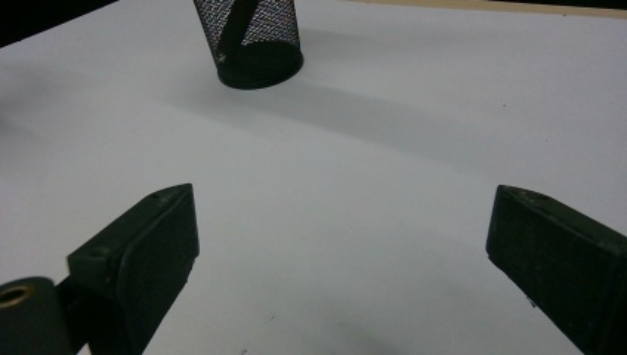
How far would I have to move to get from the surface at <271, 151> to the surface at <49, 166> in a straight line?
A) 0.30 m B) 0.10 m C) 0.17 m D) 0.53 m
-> C
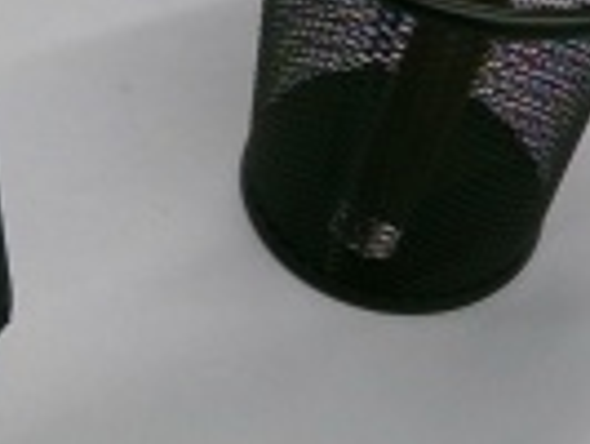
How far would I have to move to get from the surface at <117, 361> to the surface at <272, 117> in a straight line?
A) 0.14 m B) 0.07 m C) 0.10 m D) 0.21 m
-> B
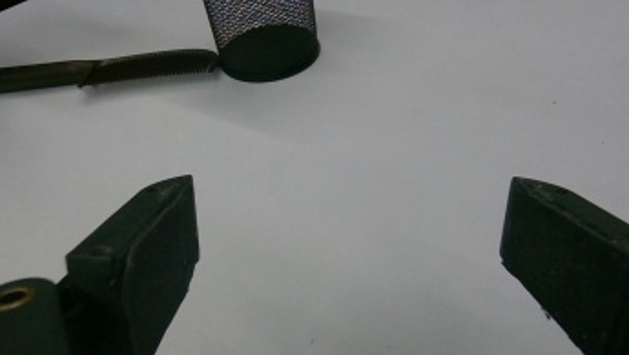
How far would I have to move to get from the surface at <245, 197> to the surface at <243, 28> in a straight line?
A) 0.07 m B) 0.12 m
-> B
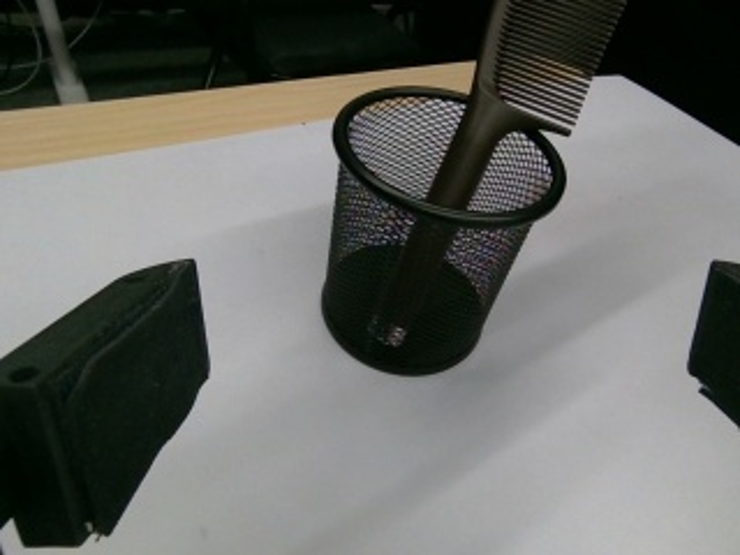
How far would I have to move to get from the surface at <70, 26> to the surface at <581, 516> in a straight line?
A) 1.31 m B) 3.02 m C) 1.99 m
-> C
